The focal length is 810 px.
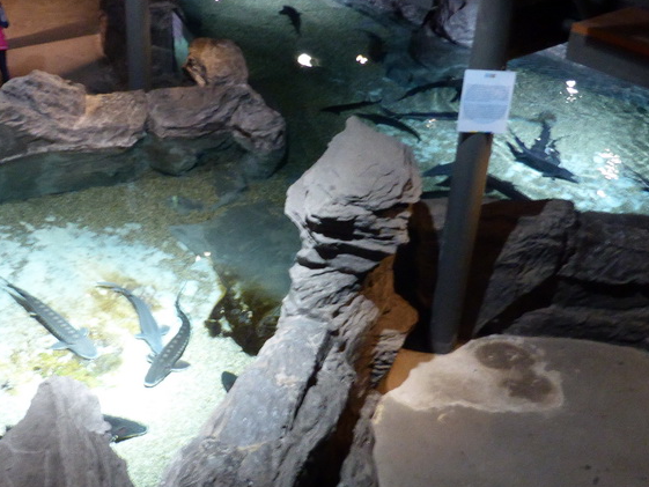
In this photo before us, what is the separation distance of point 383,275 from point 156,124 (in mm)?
3062

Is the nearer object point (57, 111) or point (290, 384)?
point (290, 384)

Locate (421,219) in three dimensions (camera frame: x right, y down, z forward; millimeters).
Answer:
(590, -146, 4950)

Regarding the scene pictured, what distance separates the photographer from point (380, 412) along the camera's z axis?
4.52 metres

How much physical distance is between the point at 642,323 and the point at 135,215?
3.68 meters

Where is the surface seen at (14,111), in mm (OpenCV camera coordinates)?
(-2471, -1049, 6391)

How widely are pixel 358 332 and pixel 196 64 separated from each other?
4240 millimetres

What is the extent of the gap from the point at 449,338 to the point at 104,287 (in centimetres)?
232

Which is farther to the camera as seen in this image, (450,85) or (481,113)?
(450,85)

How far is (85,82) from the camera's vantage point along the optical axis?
27.2ft

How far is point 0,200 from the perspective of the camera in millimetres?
6210

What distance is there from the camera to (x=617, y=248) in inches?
194

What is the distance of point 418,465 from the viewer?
4212mm

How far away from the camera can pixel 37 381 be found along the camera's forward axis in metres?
4.68

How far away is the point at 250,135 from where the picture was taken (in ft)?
22.9

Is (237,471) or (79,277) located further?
(79,277)

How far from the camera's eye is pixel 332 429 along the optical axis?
3.66 metres

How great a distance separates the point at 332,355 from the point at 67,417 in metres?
1.31

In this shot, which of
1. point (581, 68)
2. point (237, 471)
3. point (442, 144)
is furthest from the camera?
point (581, 68)

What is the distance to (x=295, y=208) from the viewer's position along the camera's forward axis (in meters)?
4.37

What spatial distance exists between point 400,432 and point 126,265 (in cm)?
237

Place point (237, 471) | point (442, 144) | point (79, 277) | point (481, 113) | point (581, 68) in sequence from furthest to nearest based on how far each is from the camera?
point (581, 68)
point (442, 144)
point (79, 277)
point (481, 113)
point (237, 471)

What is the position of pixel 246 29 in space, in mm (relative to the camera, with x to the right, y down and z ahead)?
(-932, -2560, 9712)
